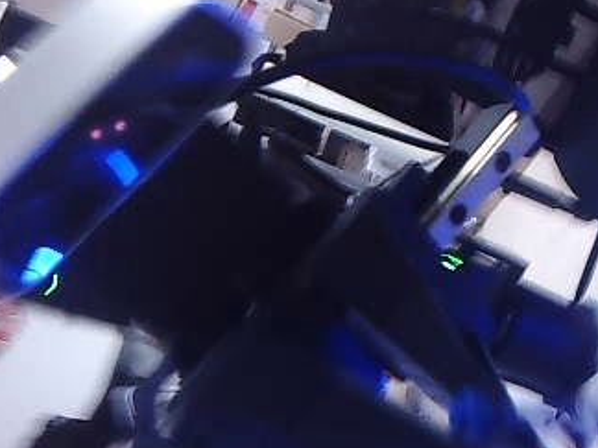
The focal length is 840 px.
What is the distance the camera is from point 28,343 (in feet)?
11.758

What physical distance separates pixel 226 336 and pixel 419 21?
1530 millimetres

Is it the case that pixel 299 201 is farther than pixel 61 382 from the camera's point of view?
No

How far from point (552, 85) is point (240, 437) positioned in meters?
1.569

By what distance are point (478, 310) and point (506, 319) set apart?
25 mm

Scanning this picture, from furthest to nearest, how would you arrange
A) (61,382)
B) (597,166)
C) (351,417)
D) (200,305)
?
(61,382)
(597,166)
(200,305)
(351,417)

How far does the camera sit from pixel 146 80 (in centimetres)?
16.4

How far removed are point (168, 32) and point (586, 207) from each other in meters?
1.334

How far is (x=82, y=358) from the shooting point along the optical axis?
11.746 feet

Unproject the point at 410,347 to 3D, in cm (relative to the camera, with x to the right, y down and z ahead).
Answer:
(2.4, 2.7, 18.1)

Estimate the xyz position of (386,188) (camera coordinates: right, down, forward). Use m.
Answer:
(0.022, -0.009, 0.214)

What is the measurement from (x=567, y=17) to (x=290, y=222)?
148.5cm

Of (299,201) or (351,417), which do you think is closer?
(351,417)

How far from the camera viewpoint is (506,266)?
484 millimetres

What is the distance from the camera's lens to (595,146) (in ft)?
4.761

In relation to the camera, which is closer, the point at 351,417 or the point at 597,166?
the point at 351,417

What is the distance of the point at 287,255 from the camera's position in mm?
228

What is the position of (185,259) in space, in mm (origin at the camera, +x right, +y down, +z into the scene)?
(-30, 10, 231)

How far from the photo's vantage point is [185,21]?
0.537 feet

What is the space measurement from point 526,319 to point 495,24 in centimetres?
124.9

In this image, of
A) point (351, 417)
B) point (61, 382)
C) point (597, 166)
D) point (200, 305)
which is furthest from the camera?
point (61, 382)

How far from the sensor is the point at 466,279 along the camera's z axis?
1.521ft

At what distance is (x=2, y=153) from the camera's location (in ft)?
0.515
